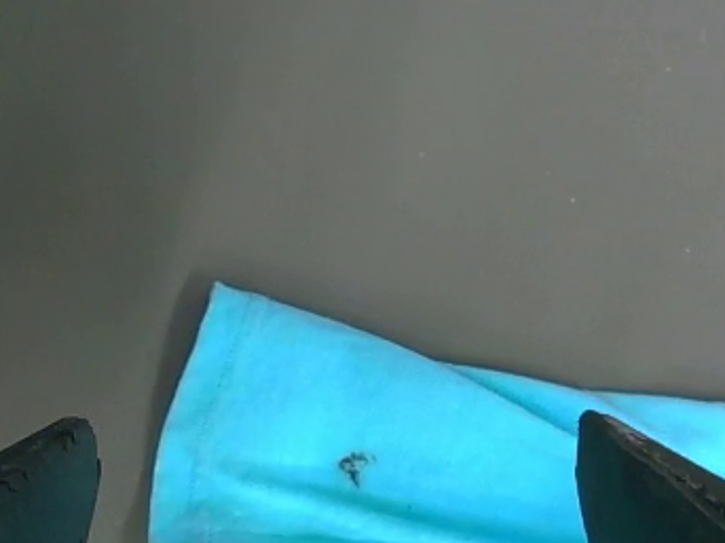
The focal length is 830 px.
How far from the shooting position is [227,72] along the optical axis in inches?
10.89

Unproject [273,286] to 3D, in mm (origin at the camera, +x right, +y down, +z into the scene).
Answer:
(-30, 5, 276)

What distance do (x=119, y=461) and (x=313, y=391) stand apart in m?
0.066

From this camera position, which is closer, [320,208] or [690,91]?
[320,208]

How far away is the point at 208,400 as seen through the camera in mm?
257

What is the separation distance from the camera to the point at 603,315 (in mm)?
325

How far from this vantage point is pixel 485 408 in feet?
0.955

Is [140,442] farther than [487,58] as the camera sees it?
No

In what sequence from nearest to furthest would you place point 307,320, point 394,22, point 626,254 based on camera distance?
1. point 307,320
2. point 394,22
3. point 626,254

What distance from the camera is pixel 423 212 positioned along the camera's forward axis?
0.981 ft

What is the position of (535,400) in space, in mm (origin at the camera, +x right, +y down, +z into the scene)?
(63, 47, 302)

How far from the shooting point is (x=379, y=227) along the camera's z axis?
29.2 cm

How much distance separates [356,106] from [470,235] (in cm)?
6.2

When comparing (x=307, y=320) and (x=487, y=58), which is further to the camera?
(x=487, y=58)

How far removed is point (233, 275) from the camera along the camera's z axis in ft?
0.892

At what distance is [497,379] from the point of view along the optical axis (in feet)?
0.978

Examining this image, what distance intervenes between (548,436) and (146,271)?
153mm

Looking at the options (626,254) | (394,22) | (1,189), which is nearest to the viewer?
(1,189)

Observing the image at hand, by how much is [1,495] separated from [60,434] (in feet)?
0.089

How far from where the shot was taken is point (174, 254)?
265 mm

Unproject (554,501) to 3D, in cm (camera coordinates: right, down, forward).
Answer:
(7.0, 8.4, 30.0)

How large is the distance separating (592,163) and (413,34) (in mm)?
87

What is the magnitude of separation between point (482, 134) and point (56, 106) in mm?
150
